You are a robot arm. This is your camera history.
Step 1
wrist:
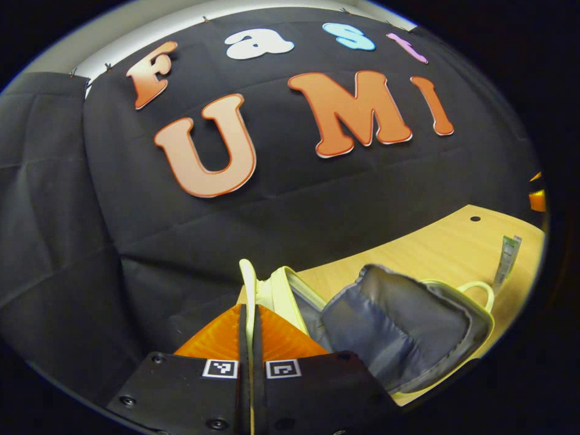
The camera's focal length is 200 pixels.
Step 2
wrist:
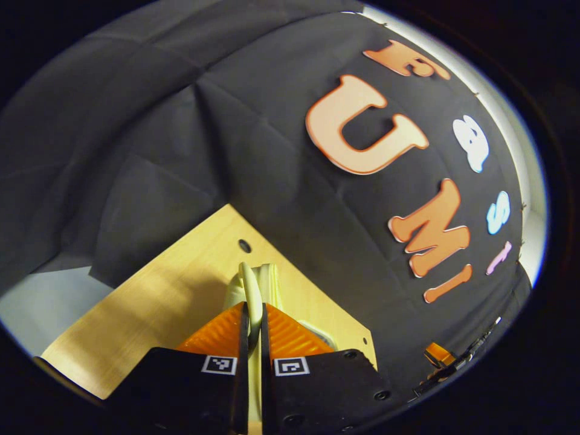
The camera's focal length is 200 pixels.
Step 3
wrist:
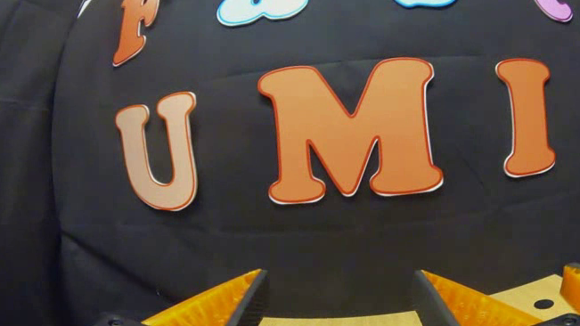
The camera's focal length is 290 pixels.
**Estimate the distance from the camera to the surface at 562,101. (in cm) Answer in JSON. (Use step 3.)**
{"estimate_cm": 42.4}

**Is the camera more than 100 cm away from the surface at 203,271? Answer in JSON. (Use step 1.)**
{"estimate": false}

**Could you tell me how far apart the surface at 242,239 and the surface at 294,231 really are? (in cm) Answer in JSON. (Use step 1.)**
{"estimate_cm": 18.8}

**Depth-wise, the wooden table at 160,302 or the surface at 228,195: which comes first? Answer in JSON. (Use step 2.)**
{"estimate": "wooden table at 160,302"}

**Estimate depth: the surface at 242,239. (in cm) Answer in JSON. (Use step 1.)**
{"estimate_cm": 68.5}

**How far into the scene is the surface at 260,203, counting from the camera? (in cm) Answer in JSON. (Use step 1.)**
{"estimate_cm": 64.4}

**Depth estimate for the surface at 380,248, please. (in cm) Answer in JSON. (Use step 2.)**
{"estimate_cm": 63.8}

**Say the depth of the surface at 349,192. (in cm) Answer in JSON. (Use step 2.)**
{"estimate_cm": 58.0}

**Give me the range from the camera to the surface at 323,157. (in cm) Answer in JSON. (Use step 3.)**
{"estimate_cm": 57.9}

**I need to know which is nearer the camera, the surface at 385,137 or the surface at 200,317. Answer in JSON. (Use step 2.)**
{"estimate": "surface at 200,317"}

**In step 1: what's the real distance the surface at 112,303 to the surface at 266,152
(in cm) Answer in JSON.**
{"estimate_cm": 83.7}

